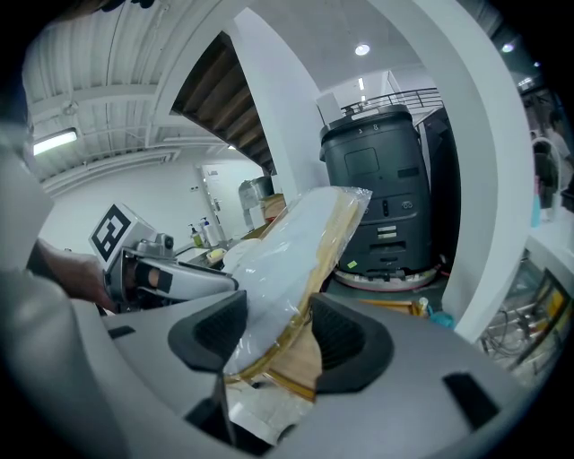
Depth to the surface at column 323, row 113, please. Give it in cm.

134.1

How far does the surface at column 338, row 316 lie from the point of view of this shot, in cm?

6.2

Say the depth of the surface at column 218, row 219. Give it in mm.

2795

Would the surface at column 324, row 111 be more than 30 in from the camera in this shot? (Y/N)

Y

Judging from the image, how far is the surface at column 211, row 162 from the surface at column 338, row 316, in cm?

355.9

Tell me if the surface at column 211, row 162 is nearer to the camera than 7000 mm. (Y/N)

Y

